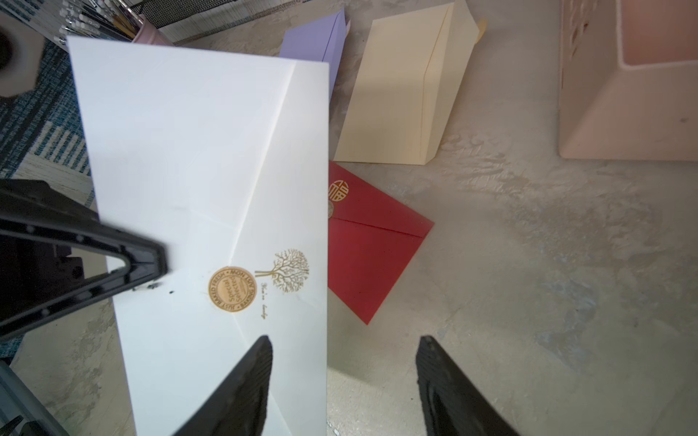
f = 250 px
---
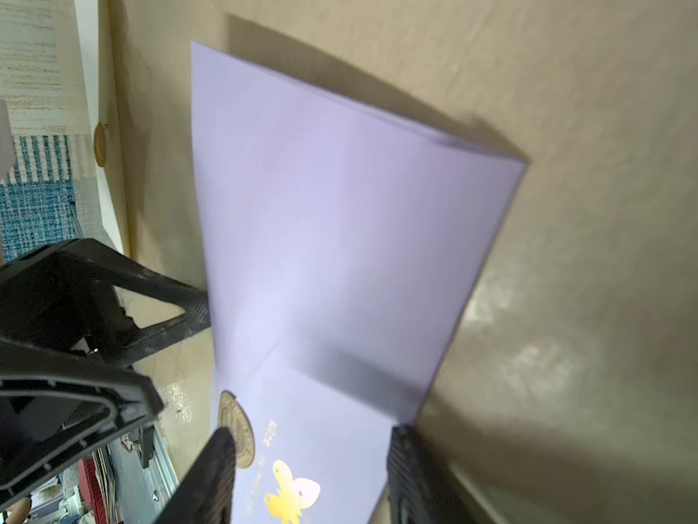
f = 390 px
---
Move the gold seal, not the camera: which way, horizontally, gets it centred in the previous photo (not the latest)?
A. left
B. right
B.
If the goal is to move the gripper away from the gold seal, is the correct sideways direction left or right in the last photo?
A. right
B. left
A.
